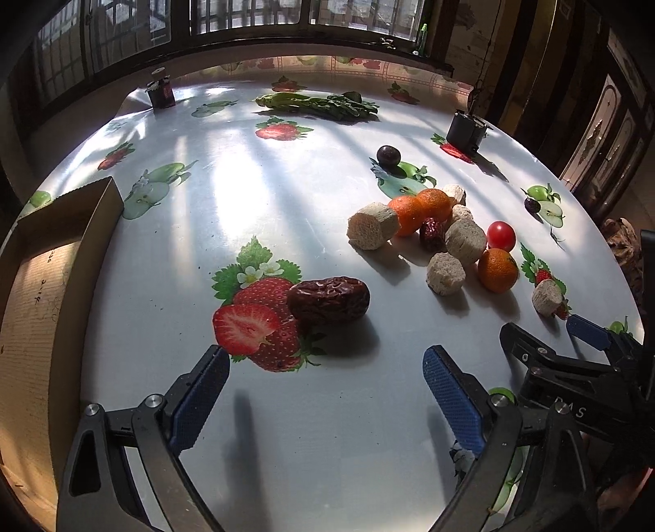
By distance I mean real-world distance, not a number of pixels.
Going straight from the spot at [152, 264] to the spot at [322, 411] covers one hundred fifty-one millimetres.
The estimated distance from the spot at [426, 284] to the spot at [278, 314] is one hundred two millimetres.
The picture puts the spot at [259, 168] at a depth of two hundred twenty-three millimetres.
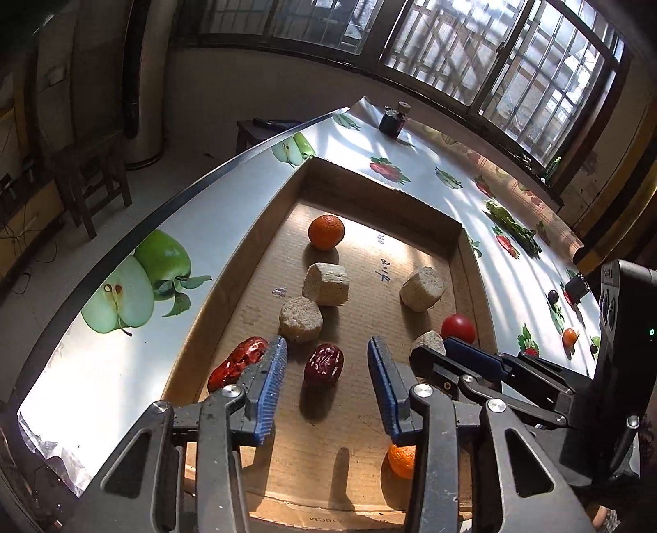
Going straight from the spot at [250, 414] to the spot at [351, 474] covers ninety-nine millimetres.
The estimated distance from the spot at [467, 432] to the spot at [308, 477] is ninety-six millimetres.
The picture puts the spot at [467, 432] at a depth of sixty-two millimetres.
